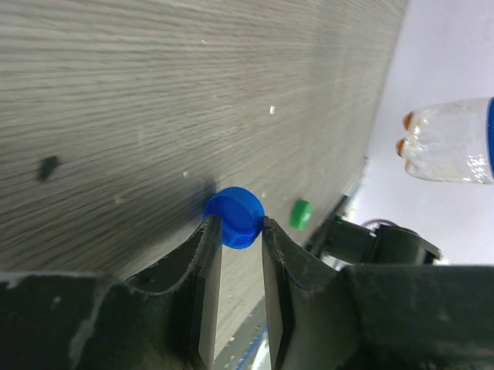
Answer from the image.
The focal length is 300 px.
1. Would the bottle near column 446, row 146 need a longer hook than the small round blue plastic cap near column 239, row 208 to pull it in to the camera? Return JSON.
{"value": "yes"}
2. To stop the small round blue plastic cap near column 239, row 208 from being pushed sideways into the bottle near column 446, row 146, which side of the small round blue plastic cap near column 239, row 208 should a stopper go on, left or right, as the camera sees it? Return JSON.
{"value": "right"}
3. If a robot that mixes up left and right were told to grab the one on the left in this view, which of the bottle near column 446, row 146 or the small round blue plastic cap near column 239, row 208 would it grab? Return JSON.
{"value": "the bottle"}
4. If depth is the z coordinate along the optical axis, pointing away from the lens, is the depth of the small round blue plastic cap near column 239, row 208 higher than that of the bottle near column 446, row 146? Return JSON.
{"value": "no"}
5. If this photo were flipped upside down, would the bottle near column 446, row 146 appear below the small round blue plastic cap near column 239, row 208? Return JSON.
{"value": "yes"}
